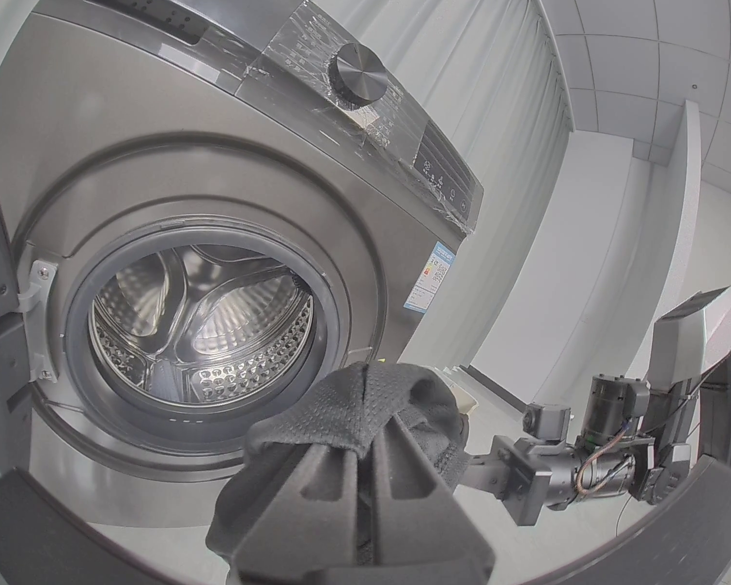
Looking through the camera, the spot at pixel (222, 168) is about 0.18m away.
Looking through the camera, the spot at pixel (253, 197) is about 0.20m away.
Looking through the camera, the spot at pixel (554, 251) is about 1.99m away.
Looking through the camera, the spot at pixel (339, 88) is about 0.18m away.
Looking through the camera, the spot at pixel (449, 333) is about 1.80m away.
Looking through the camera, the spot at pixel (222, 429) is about 0.32m away.
